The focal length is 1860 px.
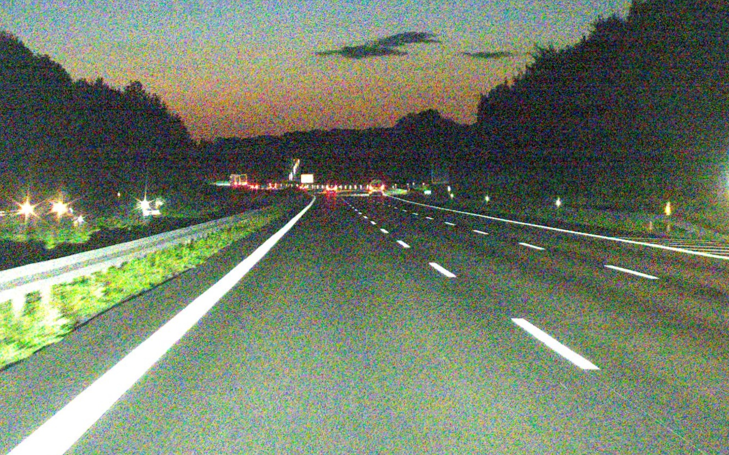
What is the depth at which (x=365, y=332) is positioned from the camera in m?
19.8

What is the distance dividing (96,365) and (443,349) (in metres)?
3.71

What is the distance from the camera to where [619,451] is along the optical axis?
11.2 metres

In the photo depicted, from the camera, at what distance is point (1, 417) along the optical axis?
40.0 feet

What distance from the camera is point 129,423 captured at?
12137 mm

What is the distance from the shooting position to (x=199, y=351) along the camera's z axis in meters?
17.3

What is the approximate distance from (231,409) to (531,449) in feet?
8.77

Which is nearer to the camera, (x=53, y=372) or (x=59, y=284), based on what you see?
(x=53, y=372)

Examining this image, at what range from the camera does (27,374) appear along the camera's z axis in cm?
1503

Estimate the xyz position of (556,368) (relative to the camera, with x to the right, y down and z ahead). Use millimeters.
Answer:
(1662, 1212, 16066)

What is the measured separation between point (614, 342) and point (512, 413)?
21.1 feet

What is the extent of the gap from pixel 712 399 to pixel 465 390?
1862mm

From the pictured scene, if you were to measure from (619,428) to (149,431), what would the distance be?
3040mm

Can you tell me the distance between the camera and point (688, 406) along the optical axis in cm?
1344

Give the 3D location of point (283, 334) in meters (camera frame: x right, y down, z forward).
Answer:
(-0.84, 1.10, 19.18)

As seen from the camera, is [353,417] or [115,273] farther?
[115,273]

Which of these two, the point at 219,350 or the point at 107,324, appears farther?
the point at 107,324

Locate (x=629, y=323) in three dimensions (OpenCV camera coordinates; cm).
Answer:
(312, 112, 2191)

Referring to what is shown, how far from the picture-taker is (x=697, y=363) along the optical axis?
55.3ft

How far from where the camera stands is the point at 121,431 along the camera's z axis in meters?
11.6

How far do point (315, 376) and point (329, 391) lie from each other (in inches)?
38.4

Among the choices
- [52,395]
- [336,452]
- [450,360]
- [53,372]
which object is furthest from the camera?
[450,360]

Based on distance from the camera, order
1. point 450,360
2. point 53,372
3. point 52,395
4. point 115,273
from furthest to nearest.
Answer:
point 115,273, point 450,360, point 53,372, point 52,395
